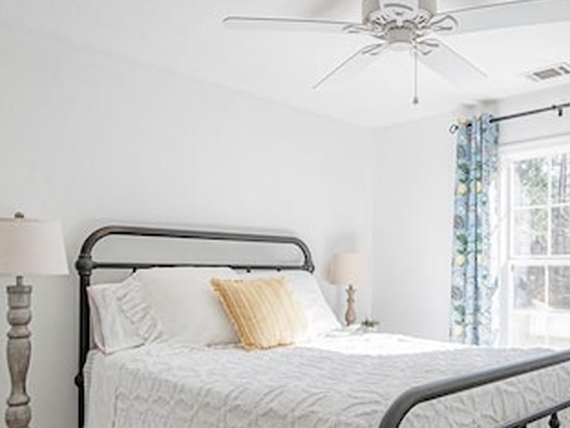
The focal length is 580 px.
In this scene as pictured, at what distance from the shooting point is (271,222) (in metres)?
4.14

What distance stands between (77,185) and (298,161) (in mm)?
1570

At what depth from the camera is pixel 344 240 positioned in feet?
15.1

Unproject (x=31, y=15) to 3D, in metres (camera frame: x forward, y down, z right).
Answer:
(3.08, -0.91, -1.14)

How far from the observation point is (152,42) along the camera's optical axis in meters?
3.30

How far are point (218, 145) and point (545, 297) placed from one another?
7.77ft

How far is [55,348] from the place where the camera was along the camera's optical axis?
3.19 meters

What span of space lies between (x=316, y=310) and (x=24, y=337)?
1.54m

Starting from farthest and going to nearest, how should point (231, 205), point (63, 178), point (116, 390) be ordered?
point (231, 205), point (63, 178), point (116, 390)

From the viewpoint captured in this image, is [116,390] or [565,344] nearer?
[116,390]

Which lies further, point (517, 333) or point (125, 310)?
point (517, 333)

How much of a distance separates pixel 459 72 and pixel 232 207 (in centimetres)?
183

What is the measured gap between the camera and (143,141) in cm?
359

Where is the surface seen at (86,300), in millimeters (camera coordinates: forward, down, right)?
(3165, 454, -982)

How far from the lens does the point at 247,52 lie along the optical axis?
3362mm

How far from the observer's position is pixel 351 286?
4.33m

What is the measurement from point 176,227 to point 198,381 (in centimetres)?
156

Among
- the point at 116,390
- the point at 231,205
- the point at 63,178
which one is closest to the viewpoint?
the point at 116,390

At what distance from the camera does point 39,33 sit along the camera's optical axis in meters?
3.28

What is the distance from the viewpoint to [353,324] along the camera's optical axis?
421 centimetres

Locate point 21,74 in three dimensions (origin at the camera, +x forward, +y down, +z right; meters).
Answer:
(3.22, -0.67, -1.26)

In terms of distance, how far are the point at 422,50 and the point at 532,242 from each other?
6.32 feet
